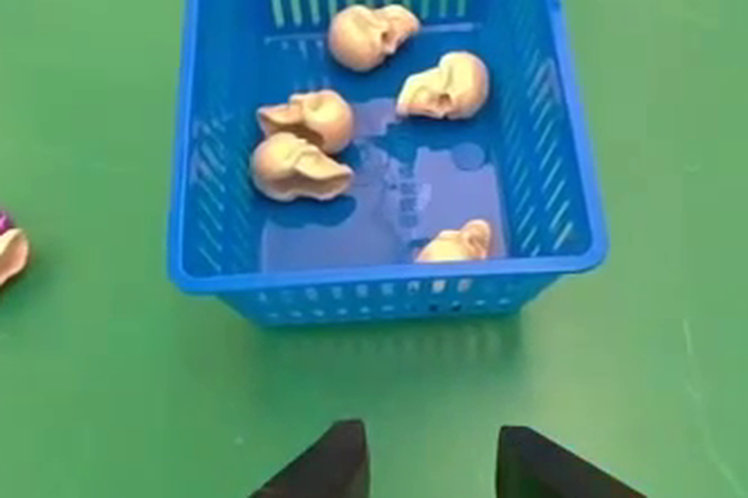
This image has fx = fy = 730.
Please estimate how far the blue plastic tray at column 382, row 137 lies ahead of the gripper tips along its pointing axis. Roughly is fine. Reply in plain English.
For the fingertips to be even with the blue plastic tray at column 382, row 137, the arm must advance 18 centimeters.
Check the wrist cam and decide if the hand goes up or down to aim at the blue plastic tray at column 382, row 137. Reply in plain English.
To point straight at the blue plastic tray at column 382, row 137, the robot's hand shifts in its camera picture up.
